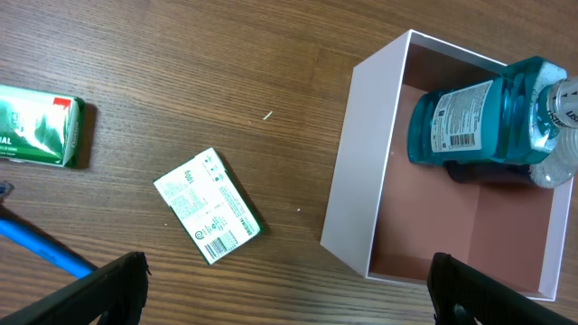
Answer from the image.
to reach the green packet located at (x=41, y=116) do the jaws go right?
no
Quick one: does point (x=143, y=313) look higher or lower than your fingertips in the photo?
lower
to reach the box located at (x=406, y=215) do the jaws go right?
yes
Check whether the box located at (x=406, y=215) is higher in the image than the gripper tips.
yes
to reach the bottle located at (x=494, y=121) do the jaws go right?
yes
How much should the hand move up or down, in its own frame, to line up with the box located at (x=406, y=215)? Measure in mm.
down: 122
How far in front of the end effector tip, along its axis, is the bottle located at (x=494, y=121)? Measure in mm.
143
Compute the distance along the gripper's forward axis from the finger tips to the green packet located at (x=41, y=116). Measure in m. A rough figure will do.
0.14
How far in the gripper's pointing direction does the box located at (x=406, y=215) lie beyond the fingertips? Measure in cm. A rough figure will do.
19
